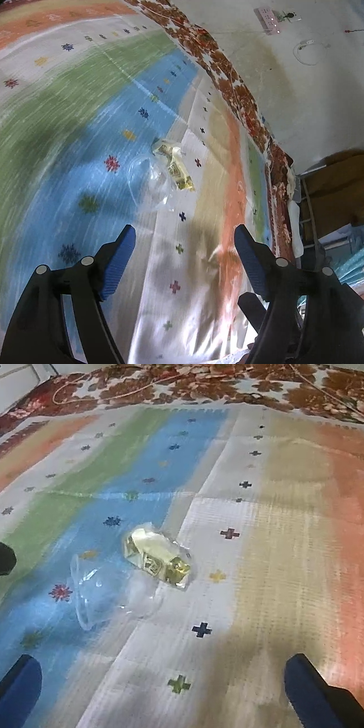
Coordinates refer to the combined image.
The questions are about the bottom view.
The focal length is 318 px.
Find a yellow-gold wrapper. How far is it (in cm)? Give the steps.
Position in the image: (161, 556)
Endpoints: (147, 573), (171, 539)
Size in pixels = √((171 − 147)² + (573 − 539)²) = 42 px
Actual size ≈ 4.0 cm
Distance = focal length × actual size / size in pixels = 318 × 4.0 / 42 = 30.3 cm
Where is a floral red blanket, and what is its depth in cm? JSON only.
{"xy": [217, 381], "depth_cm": 81.9}
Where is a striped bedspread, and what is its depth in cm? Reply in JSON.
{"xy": [320, 608], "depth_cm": 25.3}
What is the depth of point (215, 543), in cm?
32.7
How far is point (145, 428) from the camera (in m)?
0.62
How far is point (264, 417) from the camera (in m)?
0.59
